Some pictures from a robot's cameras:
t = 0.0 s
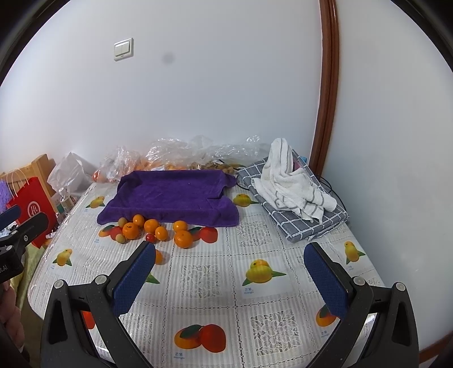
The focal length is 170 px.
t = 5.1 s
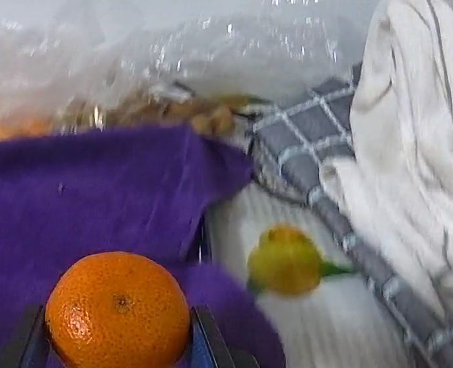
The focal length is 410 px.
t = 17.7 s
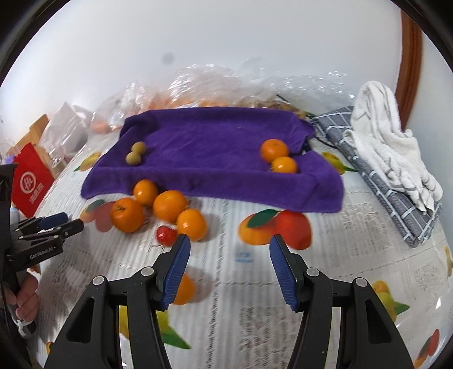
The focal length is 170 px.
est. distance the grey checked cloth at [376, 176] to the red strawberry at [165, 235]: 12in.
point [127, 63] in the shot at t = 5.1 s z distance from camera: 13in.
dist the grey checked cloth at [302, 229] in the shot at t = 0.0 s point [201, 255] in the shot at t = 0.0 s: 9in.
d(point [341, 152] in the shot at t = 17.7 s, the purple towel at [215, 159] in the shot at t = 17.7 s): 10in.
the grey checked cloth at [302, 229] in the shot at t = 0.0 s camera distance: 15in.
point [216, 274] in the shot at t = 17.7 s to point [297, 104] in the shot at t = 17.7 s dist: 16in.
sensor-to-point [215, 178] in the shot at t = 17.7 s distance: 8in.
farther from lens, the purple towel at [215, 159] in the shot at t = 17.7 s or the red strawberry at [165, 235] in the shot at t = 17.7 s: The purple towel.
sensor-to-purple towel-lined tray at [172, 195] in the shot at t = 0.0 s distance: 20in.
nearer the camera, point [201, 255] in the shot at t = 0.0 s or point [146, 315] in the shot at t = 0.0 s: Point [146, 315] in the shot at t = 0.0 s.
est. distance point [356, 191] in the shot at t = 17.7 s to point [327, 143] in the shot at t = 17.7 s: 5in.
